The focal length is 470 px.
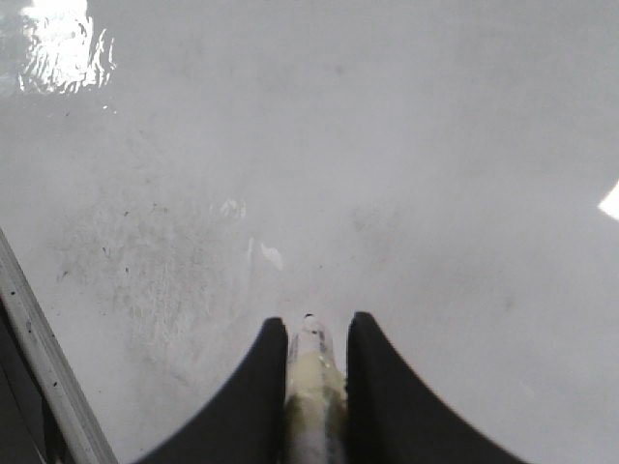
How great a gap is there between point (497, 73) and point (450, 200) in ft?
0.246

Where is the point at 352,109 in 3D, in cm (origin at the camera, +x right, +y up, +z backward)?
(2.3, 6.6, -28.1)

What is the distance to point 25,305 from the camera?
1.037 ft

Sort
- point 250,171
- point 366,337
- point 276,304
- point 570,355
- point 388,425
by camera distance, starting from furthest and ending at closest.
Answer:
point 250,171
point 276,304
point 570,355
point 366,337
point 388,425

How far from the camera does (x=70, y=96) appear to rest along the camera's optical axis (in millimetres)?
374

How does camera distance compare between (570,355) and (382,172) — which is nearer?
(570,355)

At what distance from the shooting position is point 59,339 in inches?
11.82

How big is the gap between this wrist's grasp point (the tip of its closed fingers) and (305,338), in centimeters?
13.0

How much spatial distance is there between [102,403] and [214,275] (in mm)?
97

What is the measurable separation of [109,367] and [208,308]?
70 millimetres

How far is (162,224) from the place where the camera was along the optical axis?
30.3 cm

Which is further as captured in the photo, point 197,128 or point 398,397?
point 197,128

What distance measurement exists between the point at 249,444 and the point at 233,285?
20.9cm

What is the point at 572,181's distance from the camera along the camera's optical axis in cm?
22.6

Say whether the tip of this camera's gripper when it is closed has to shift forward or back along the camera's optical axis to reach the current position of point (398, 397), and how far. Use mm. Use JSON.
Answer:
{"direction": "back", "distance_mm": 41}

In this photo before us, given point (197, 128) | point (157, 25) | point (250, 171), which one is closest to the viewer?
point (250, 171)

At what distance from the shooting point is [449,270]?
9.15 inches

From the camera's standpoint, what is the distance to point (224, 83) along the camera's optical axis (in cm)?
32.2

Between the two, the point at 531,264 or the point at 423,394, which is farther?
the point at 531,264

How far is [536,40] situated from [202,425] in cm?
26.0

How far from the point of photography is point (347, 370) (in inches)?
3.87

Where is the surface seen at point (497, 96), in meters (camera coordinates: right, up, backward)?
(0.097, 0.066, -0.251)

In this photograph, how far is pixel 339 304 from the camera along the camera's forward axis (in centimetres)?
24.6

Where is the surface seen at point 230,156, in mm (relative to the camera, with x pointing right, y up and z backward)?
(-53, 42, -302)

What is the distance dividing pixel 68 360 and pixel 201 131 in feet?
0.542

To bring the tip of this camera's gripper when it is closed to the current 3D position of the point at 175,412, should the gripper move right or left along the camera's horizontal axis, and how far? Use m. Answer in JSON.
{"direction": "left", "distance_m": 0.075}

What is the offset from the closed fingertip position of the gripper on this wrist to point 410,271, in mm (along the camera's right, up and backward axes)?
(48, 7, -122)
